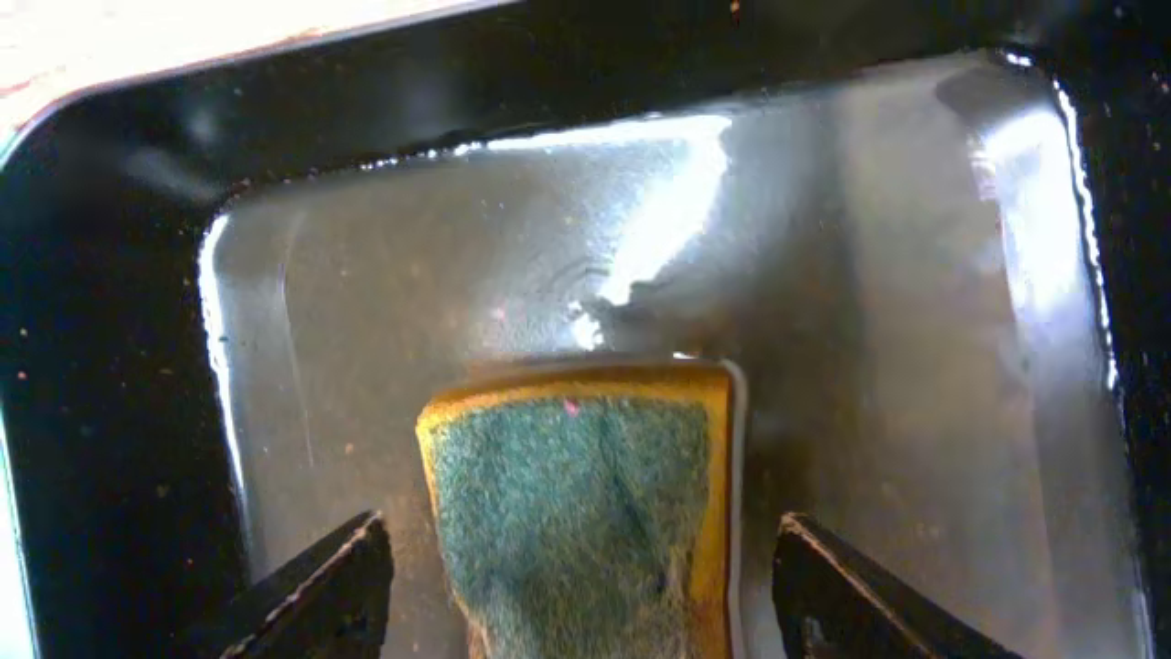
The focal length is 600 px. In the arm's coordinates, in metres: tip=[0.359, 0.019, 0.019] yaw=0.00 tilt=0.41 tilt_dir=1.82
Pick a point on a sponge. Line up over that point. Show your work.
Sponge: pixel (577, 484)
Spot straight below the gripper: (578, 544)
Error right in the picture ≈ 0.000 m
Error up in the picture ≈ 0.012 m
Picture right, in the arm's axes = (cos(yaw), sin(yaw)) = (cos(0.00), sin(0.00)) = (1.000, 0.000)
Picture up, in the arm's axes = (-sin(yaw), cos(yaw)) = (0.000, 1.000)
Move = error right × picture right + error up × picture up = 0.000 × (1.000, 0.000) + 0.012 × (0.000, 1.000) = (0.000, 0.012) m
New position = tip + move = (0.359, 0.019) + (0.000, 0.012) = (0.359, 0.031) m
Distance to move = √(0.000² + 0.012²) = 0.012 m
Lined up before moving (within 0.02 m)? 0.012 < 0.02, so yes
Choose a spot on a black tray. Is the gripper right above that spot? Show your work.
Black tray: pixel (110, 275)
Spot straight below the gripper: (578, 544)
Error right in the picture ≈ -0.087 m
Error up in the picture ≈ 0.043 m
Picture right, in the arm's axes = (cos(yaw), sin(yaw)) = (cos(0.00), sin(0.00)) = (1.000, 0.000)
Picture up, in the arm's axes = (-sin(yaw), cos(yaw)) = (0.000, 1.000)
Move = error right × picture right + error up × picture up = -0.087 × (1.000, 0.000) + 0.043 × (0.000, 1.000) = (-0.087, 0.043) m
New position = tip + move = (0.359, 0.019) + (-0.087, 0.043) = (0.272, 0.062) m
Distance to move = √((-0.087)² + 0.043²) = 0.097 m
Lined up (within 0.02 m)? 0.097 ≥ 0.02, so no
